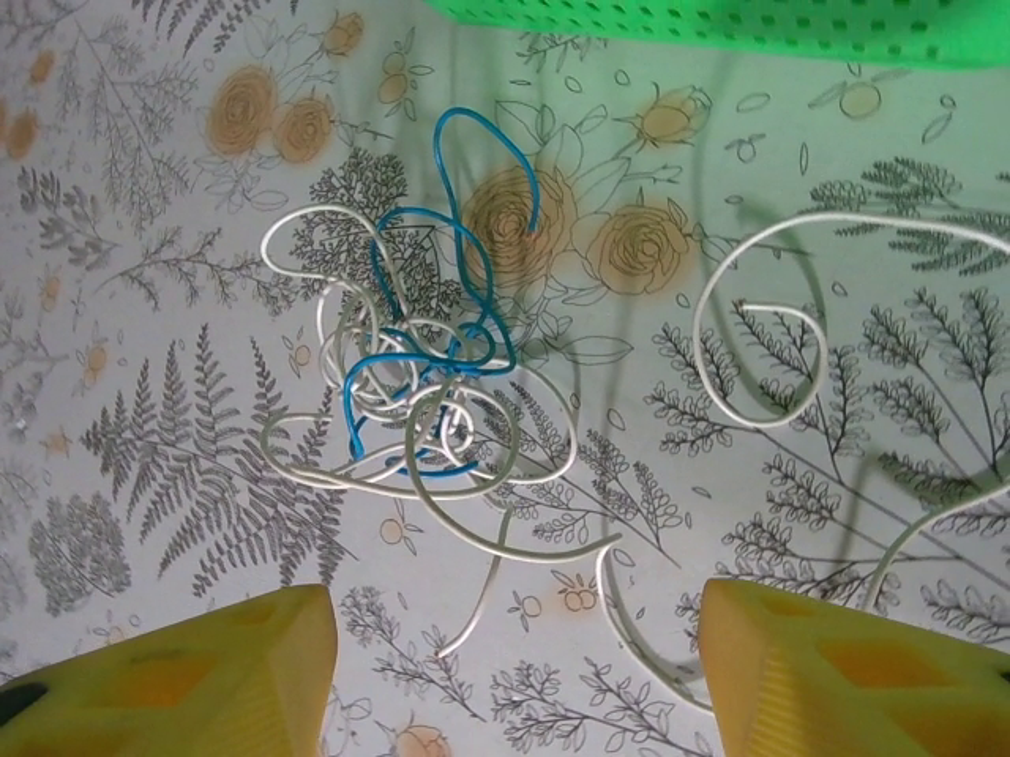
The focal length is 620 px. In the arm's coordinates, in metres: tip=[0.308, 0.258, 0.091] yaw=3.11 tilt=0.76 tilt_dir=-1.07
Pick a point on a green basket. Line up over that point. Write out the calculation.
Green basket: pixel (909, 32)
Going straight down, the gripper lands at: (643, 564)
Gap right in the image ≈ 0.070 m
Gap up in the image ≈ 0.112 m
Image right, in the arm's axes = (cos(yaw), sin(yaw)) = (cos(3.11), sin(3.11)) = (-1.000, 0.032)
Image up, in the arm's axes = (-sin(yaw), cos(yaw)) = (-0.032, -1.000)
Move = gap right × image right + gap up × image up = 0.070 × (-1.000, 0.032) + 0.112 × (-0.032, -1.000) = (-0.074, -0.110) m
New position = tip + move = (0.308, 0.258) + (-0.074, -0.110) = (0.234, 0.148) m
Distance to move = √((-0.074)² + (-0.110)²) = 0.133 m
Lined up already (within 0.02 m)? 0.133 ≥ 0.02, so no
